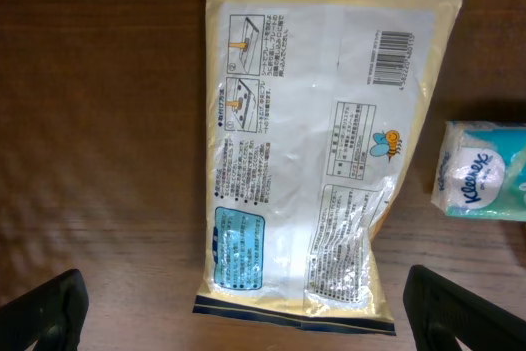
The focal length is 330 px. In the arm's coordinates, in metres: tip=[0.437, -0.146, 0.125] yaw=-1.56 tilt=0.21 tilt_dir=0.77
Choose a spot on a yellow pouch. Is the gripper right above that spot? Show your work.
Yellow pouch: pixel (316, 162)
Spot straight below the gripper: (270, 177)
Error right in the picture ~ 0.026 m
Error up in the picture ~ 0.011 m
Picture right, in the arm's axes = (cos(yaw), sin(yaw)) = (cos(-1.56), sin(-1.56)) = (0.011, -1.000)
Picture up, in the arm's axes = (-sin(yaw), cos(yaw)) = (1.000, 0.011)
Move = error right * picture right + error up * picture up = 0.026 * (0.011, -1.000) + 0.011 * (1.000, 0.011) = (0.011, -0.026) m
New position = tip + move = (0.437, -0.146) + (0.011, -0.026) = (0.448, -0.172) m
Distance to move = sqrt(0.011**2 + (-0.026)**2) = 0.028 m
Lined up (within 0.02 m)? 0.028 >= 0.02, so no
